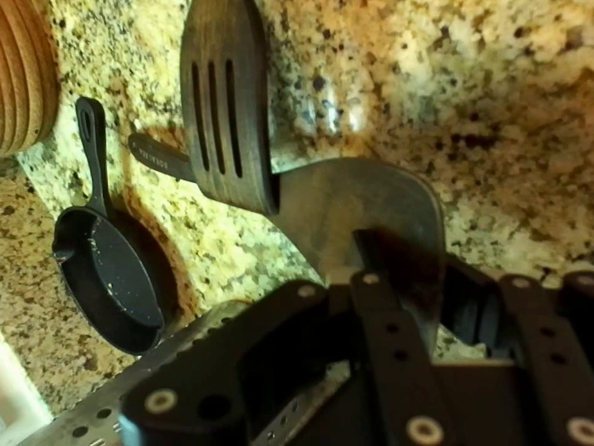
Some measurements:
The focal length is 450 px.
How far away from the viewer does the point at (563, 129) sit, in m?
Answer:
0.200 m
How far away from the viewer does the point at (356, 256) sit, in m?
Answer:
0.155 m
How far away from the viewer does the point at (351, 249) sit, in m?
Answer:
0.168 m
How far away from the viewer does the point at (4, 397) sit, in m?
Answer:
0.457 m
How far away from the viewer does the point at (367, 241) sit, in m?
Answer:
0.155 m
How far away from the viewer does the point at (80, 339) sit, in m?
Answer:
0.502 m
